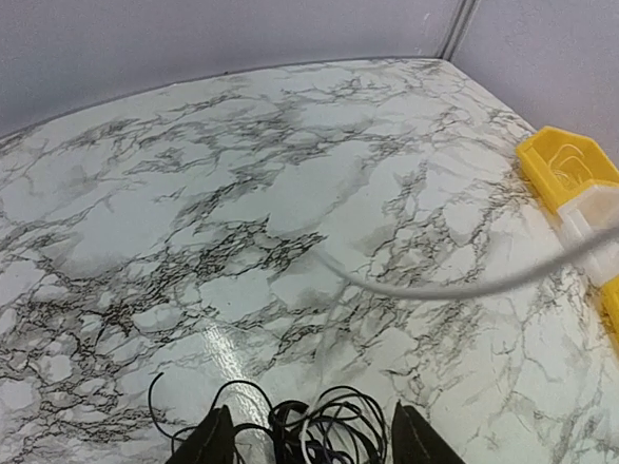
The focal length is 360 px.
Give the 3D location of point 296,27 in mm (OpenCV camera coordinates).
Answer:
(-21, -338, 525)

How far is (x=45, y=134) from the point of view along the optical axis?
0.357 meters

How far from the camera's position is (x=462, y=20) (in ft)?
2.211

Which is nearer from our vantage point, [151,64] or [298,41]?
[151,64]

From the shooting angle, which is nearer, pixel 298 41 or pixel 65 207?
pixel 65 207

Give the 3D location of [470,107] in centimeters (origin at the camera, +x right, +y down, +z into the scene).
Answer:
(29.4, -22.9, 58.0)

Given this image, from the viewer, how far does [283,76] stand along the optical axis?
513 mm

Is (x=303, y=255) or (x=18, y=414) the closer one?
(x=18, y=414)

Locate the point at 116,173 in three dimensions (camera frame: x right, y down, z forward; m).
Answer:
(-0.203, -0.063, 0.336)

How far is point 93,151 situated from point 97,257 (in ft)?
0.499

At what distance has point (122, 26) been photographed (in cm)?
37.4

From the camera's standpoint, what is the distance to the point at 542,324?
12.16 inches

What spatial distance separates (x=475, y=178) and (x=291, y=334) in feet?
1.074

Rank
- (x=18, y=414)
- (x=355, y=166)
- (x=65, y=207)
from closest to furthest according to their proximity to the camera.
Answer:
(x=18, y=414), (x=65, y=207), (x=355, y=166)

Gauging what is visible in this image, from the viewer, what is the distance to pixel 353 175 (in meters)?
0.392

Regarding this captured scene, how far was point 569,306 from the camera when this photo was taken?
331 mm

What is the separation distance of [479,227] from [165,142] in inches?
14.65

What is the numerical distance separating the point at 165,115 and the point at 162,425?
35.5 cm

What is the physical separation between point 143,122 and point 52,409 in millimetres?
333

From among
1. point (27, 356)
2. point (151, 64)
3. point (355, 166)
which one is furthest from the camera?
point (151, 64)

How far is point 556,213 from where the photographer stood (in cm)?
42.6

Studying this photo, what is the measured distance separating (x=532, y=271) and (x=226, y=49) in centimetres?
52.1

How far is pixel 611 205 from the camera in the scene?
39.4 centimetres
